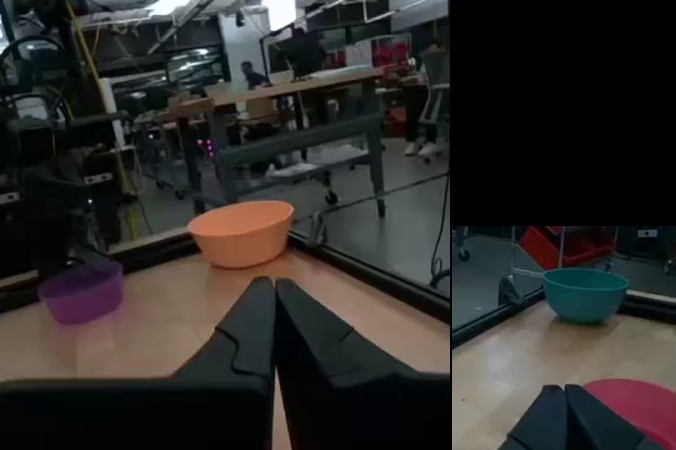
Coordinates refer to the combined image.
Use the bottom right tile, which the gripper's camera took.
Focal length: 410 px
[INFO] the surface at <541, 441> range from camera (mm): 72
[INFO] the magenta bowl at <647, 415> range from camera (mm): 415
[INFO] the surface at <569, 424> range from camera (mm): 83
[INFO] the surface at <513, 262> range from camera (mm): 3574
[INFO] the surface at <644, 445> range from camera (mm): 73
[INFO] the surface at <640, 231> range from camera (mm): 560
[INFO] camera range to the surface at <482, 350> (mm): 559
